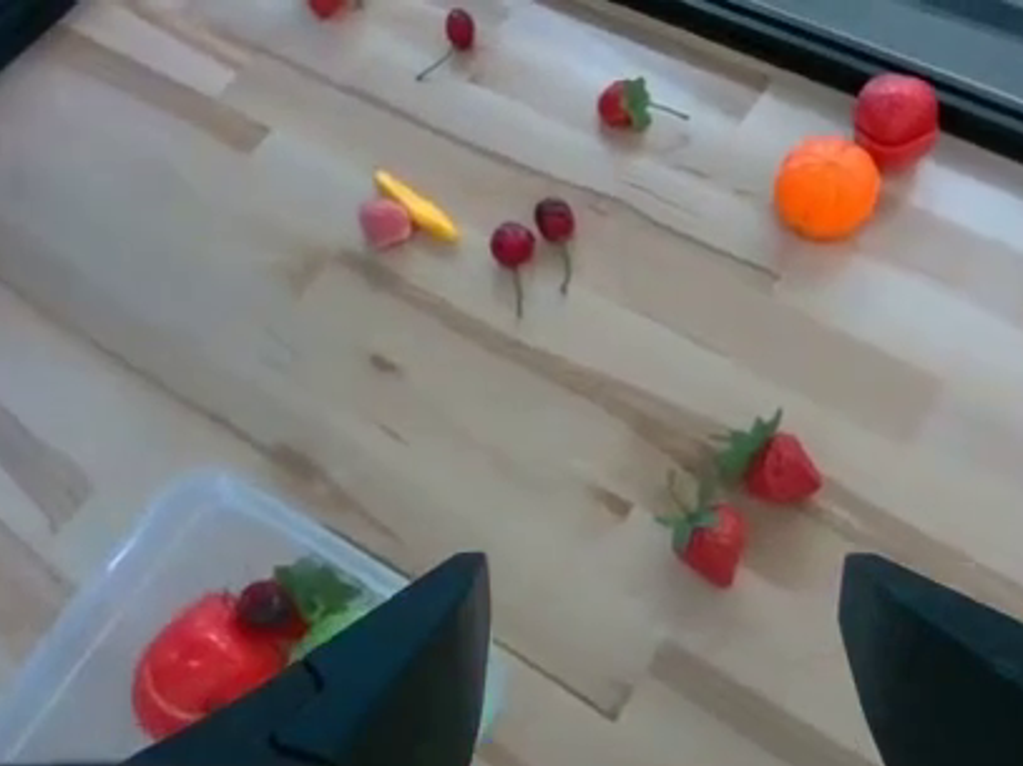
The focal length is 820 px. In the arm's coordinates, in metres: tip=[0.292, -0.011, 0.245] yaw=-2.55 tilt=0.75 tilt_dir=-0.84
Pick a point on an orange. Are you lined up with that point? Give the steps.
Orange: at (828, 179)
Spot straight below the gripper: (712, 717)
Error right in the picture: about 0.068 m
Error up in the picture: about 0.252 m
Picture right, in the arm's axes = (cos(yaw), sin(yaw)) = (cos(-2.55), sin(-2.55)) = (-0.830, -0.558)
Picture up, in the arm's axes = (-sin(yaw), cos(yaw)) = (0.558, -0.830)
Move = error right * picture right + error up * picture up = 0.068 * (-0.830, -0.558) + 0.252 * (0.558, -0.830) = (0.084, -0.247) m
New position = tip + move = (0.292, -0.011) + (0.084, -0.247) = (0.376, -0.258) m
Length of the move = sqrt(0.084^2 + (-0.247)^2) = 0.261 m
Lined up (within 0.02 m)? 0.261 >= 0.02, so no
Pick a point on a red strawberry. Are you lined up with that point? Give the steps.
Red strawberry: at (767, 463)
Spot straight below the gripper: (712, 717)
Error right in the picture: about 0.029 m
Error up in the picture: about 0.104 m
Picture right, in the arm's axes = (cos(yaw), sin(yaw)) = (cos(-2.55), sin(-2.55)) = (-0.830, -0.558)
Picture up, in the arm's axes = (-sin(yaw), cos(yaw)) = (0.558, -0.830)
Move = error right * picture right + error up * picture up = 0.029 * (-0.830, -0.558) + 0.104 * (0.558, -0.830) = (0.034, -0.103) m
New position = tip + move = (0.292, -0.011) + (0.034, -0.103) = (0.326, -0.114) m
Length of the move = sqrt(0.034^2 + (-0.103)^2) = 0.108 m
Lined up (within 0.02 m)? 0.108 >= 0.02, so no
